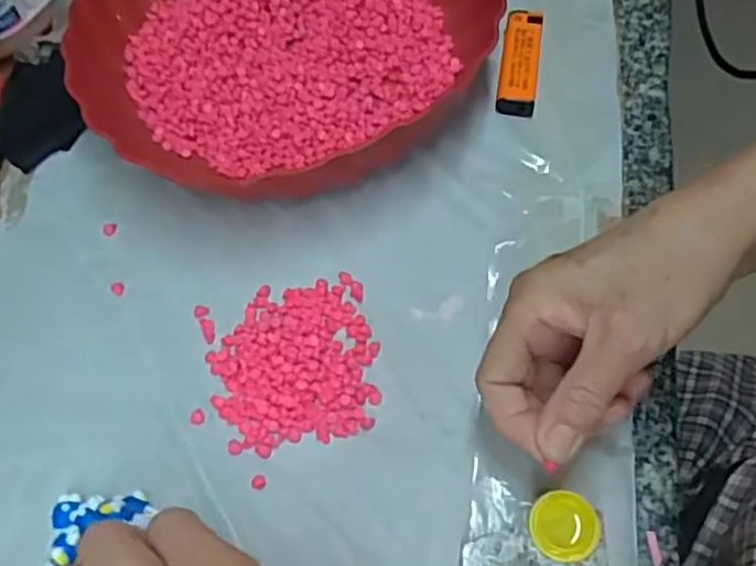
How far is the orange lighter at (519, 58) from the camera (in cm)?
42.1
